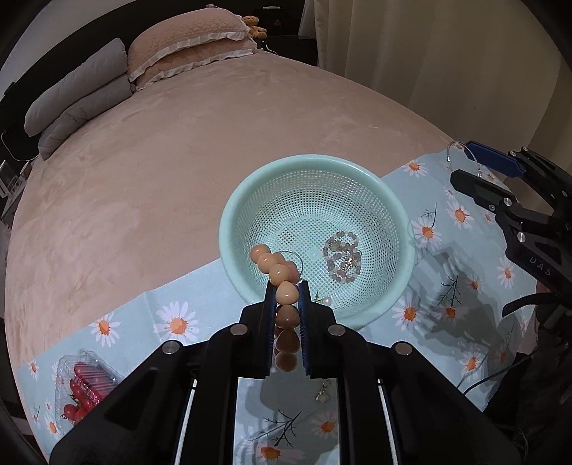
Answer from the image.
Is the spot at pixel <311, 240> or is the spot at pixel <255, 122> the farther one from the camera? spot at pixel <255, 122>
Is the spot at pixel <268, 241> nearer the camera than the spot at pixel <331, 352>, or is it the reverse? spot at pixel <331, 352>
What's the camera depth reading for the spot at pixel <210, 109> (m)? Just the number. 0.506
Please tell me the depth of the spot at pixel <368, 59> as seen from the camera. [m] Just the number. 0.953
From this vantage point, how far off is the spot at pixel <368, 273> (m)? Just the number. 0.267
